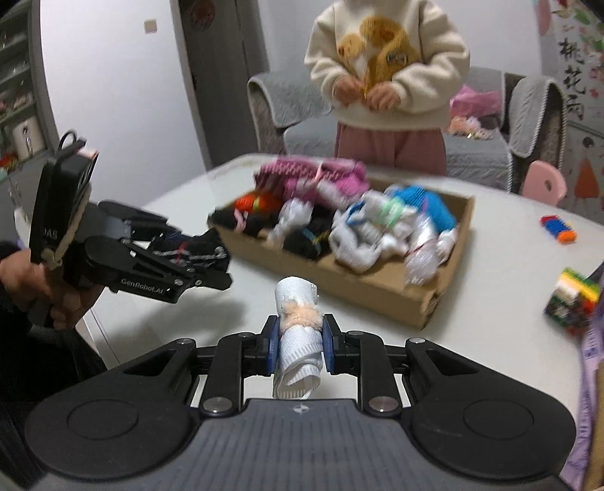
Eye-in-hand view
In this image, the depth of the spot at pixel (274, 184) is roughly 15.0 inches.
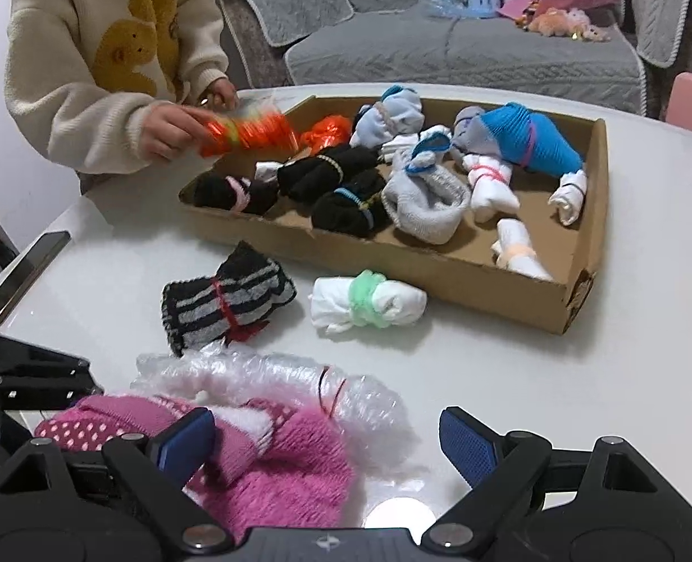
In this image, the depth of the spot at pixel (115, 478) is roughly 2.9 inches.
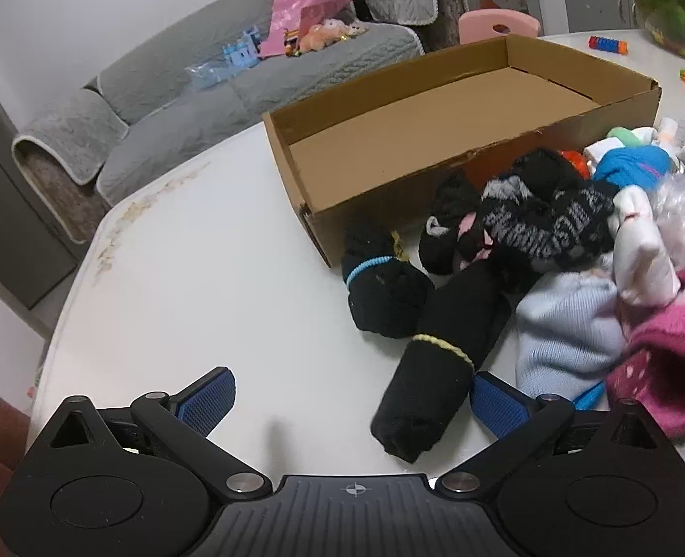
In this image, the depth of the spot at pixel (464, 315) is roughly 5.4 inches.
